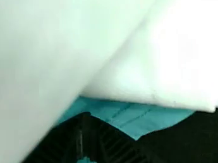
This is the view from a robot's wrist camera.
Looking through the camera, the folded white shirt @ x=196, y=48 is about 0.107 metres away.
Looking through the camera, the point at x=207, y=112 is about 0.124 metres away.
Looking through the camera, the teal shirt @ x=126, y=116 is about 0.153 metres away.
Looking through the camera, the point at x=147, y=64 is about 0.121 metres away.
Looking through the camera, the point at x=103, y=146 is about 0.126 metres away.
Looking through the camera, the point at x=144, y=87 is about 0.126 metres away.
